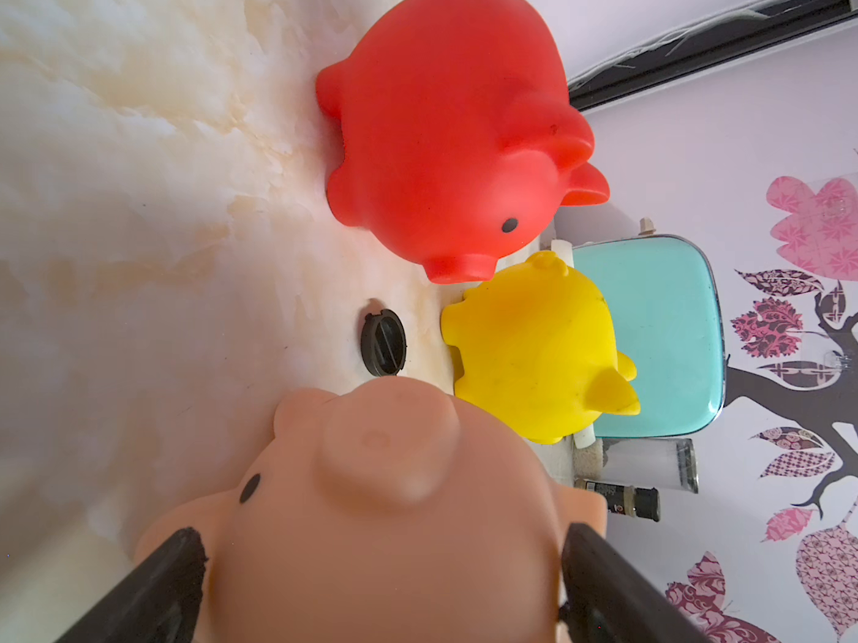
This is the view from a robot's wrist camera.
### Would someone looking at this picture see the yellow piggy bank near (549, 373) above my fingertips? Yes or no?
yes

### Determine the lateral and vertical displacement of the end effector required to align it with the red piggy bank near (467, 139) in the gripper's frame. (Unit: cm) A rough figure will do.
3 centimetres to the right, 7 centimetres up

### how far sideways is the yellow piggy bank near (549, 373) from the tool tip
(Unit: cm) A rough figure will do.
11 centimetres to the right

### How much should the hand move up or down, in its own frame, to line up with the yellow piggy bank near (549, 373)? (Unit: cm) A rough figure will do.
5 centimetres down

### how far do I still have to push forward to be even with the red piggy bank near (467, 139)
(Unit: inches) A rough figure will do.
approx. 4 inches

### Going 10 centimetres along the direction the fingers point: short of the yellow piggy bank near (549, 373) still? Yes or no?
yes

